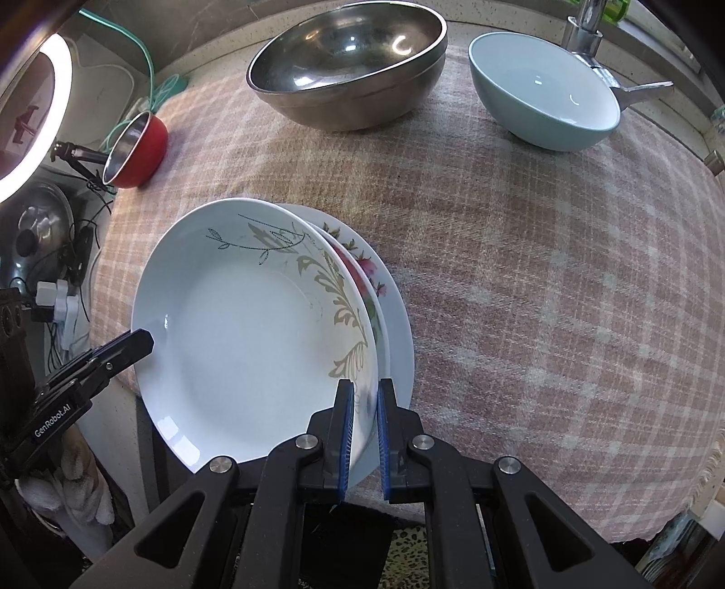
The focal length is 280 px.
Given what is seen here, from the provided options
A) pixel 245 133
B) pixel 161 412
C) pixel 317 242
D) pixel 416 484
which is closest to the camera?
pixel 416 484

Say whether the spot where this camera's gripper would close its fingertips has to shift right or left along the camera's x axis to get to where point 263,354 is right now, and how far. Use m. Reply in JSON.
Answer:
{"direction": "left", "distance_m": 0.059}

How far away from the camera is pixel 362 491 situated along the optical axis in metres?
0.172

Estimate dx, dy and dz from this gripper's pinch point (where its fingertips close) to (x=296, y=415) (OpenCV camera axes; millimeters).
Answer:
(-39, 20, 19)

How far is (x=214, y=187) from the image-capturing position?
8.53 inches

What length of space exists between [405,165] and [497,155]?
0.069 m

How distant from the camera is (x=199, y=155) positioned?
22.7cm

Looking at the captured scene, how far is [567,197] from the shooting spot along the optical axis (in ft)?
0.480

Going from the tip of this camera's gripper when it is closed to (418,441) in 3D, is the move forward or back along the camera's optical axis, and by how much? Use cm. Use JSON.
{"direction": "back", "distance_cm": 5.1}

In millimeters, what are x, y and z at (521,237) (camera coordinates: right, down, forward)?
(101, -50, 155)

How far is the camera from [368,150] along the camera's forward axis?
0.178 metres

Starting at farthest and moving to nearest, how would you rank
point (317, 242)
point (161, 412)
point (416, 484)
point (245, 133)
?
point (245, 133) > point (161, 412) > point (317, 242) > point (416, 484)

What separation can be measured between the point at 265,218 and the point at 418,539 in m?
0.744

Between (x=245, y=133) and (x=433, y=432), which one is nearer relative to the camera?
(x=433, y=432)

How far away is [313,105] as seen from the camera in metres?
0.129

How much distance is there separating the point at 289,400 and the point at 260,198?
158mm

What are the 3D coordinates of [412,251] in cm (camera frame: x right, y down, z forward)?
(3.0, -4.0, 17.2)

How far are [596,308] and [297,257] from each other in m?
0.194

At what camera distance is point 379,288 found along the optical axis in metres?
0.147

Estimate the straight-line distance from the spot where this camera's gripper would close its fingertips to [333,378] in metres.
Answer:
0.022

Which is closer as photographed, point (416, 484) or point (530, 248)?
point (416, 484)

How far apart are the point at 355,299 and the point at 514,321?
0.103 meters

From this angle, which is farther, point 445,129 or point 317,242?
point 445,129

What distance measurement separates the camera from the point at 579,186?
14.4 centimetres

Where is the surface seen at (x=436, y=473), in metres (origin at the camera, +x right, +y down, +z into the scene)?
(0.019, 0.042, 0.064)

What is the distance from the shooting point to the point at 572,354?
0.145m

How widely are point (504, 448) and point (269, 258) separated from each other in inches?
7.37
